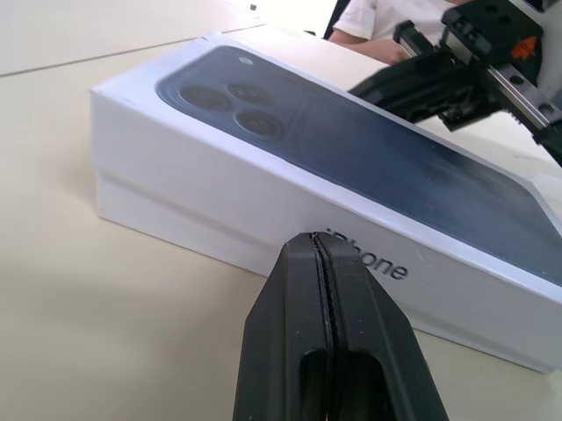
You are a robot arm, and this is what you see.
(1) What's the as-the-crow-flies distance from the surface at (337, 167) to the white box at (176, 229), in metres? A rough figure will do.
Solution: Somewhere around 0.06 m.
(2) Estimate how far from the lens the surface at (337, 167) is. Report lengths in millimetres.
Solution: Estimated at 106 mm.
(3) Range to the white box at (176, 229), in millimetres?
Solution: Roughly 116 mm from the viewpoint.
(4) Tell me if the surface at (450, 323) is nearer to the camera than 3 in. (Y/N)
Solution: N
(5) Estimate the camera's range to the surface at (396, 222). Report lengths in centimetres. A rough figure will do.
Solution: Somewhere near 10 cm.
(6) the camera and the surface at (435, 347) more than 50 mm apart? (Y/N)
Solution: Y
